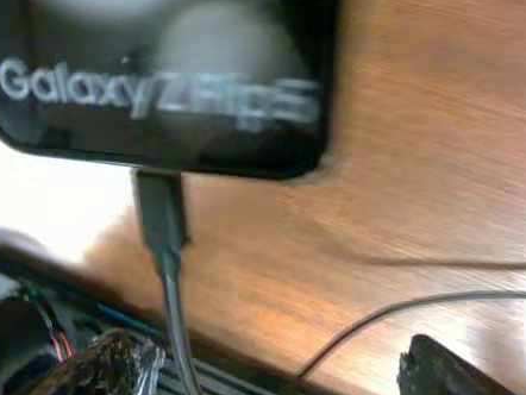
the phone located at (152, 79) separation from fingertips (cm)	7
